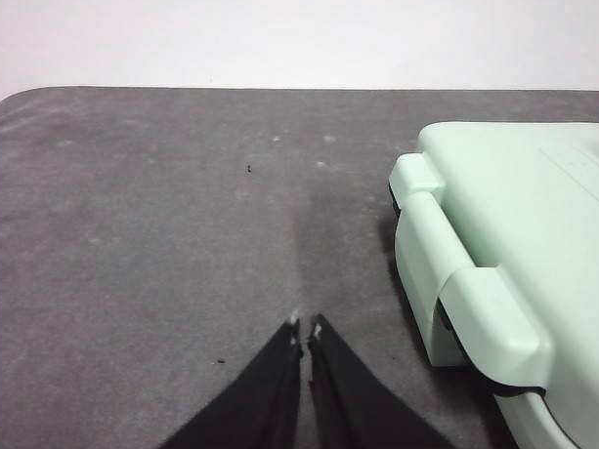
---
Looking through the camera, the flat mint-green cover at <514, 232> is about 21.3 centimeters away.
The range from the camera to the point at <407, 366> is 25.2 centimeters.
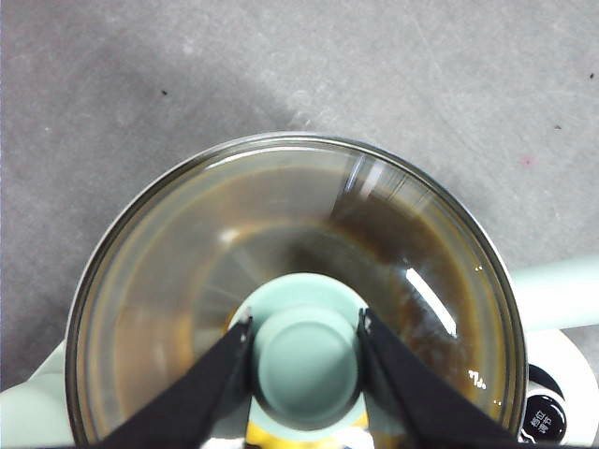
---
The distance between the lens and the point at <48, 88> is 31.4 centimeters.
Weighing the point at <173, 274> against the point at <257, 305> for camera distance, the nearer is the point at <257, 305>.
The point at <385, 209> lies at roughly 16.6 centimeters from the camera.
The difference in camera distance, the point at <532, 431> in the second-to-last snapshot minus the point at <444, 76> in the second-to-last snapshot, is -51.1 centimeters.
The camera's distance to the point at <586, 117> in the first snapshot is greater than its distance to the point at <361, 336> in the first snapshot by 33.5 centimeters.
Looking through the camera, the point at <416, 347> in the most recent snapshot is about 15.8 centimeters away.
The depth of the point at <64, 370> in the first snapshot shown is 24.6 centimeters.
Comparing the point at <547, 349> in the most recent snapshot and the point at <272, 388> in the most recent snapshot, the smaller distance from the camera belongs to the point at <272, 388> in the most recent snapshot.
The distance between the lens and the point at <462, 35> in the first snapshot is 65.1 centimeters.
